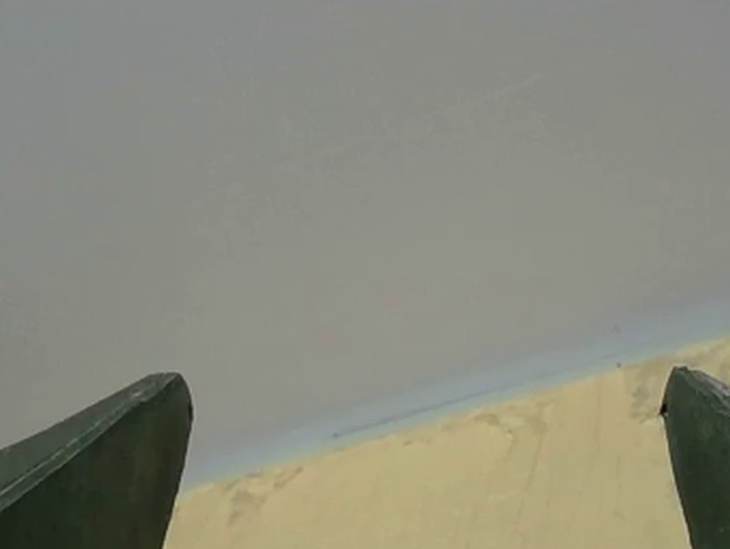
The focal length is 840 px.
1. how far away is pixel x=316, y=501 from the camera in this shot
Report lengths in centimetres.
68.2 cm
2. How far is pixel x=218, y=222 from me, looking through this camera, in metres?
0.667 m
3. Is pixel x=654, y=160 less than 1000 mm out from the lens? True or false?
True
